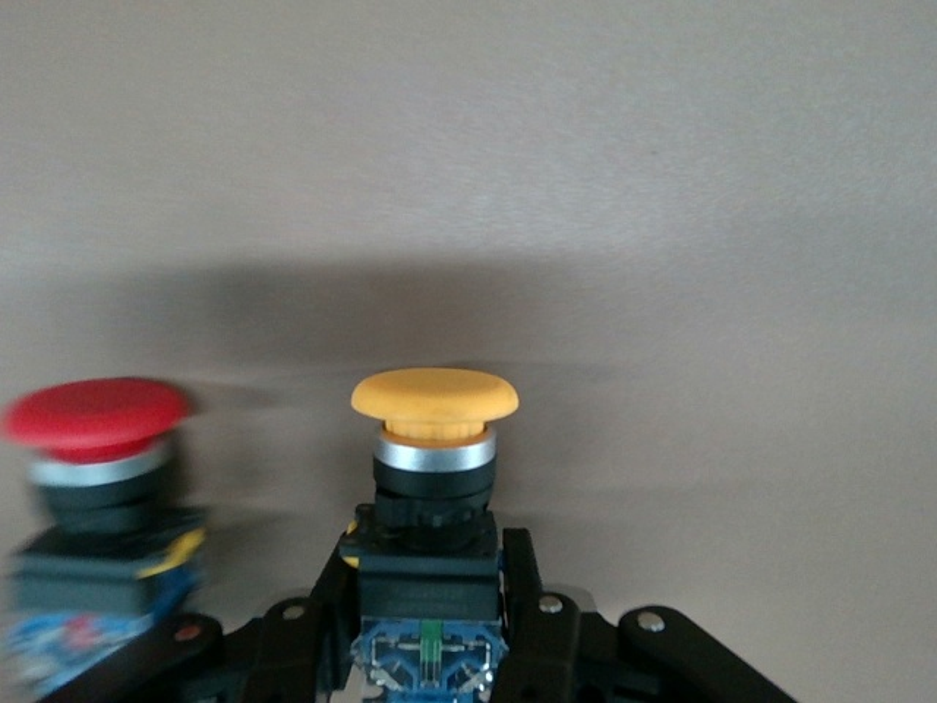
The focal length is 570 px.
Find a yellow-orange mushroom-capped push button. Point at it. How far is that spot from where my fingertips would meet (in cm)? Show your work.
Where the fingertips would meet: pixel (434, 560), depth: about 16.4 cm
Yellow-orange mushroom-capped push button: pixel (428, 406), depth: about 13.3 cm
Forward = object depth - fingertip depth = 13.3 - 16.4 = -3.1 cm
Right of the fingertips: about 0.1 cm
Down from the fingertips: about -4.7 cm
Total distance = sqrt(forward^2 + right^2 + down^2) = sqrt((-3.1)^2 + 0.1^2 + (-4.7)^2) = 5.6 cm
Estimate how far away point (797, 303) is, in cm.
16.0
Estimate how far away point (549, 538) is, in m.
0.171
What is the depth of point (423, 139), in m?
0.150
